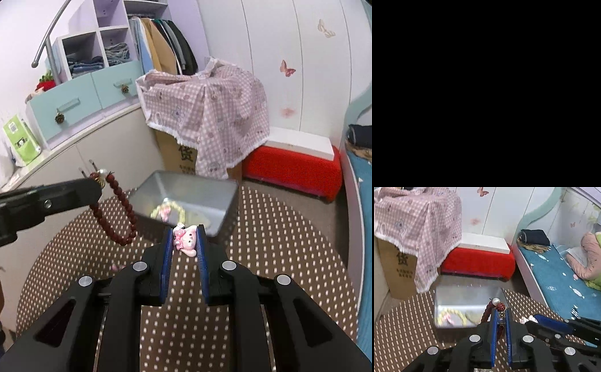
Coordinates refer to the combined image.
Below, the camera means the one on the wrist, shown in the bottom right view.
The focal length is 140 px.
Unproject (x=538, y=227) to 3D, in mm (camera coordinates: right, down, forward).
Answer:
(607, -640, 1494)

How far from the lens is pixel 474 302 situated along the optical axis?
32.1 centimetres

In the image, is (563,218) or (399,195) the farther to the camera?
(563,218)

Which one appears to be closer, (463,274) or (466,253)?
(466,253)

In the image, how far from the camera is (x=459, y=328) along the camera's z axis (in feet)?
0.700

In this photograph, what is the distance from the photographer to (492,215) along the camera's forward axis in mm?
1394

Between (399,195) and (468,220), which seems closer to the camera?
(399,195)

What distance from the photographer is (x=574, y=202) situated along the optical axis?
126.1 cm

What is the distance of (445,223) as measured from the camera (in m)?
0.889

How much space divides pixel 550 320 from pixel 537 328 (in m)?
0.027

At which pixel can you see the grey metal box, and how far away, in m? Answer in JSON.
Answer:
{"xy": [449, 293], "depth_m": 0.284}

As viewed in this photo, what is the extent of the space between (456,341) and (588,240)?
5.137ft

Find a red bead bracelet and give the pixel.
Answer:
[499, 309]

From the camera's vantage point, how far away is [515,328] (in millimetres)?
88

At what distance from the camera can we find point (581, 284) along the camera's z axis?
111.1cm

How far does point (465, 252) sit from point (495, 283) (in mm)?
494

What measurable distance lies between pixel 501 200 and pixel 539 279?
0.926 metres

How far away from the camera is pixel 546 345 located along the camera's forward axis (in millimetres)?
68

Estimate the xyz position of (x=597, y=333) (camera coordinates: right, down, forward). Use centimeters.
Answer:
(13.9, 7.0, 12.2)
